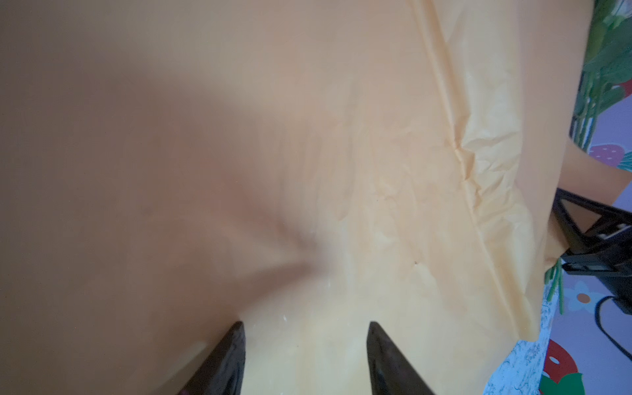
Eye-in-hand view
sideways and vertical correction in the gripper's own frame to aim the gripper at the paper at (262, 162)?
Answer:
18 mm to the left and 61 mm up
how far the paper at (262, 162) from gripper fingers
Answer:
71 mm
